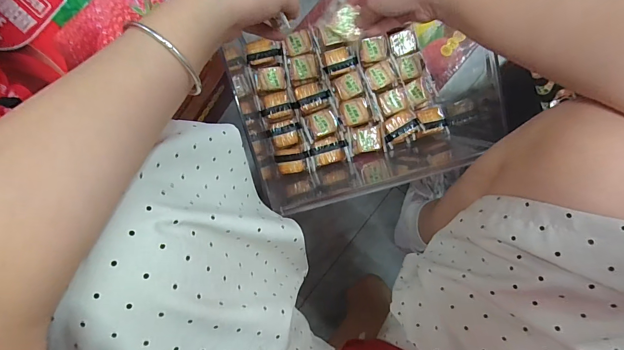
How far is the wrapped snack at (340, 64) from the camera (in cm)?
53.5
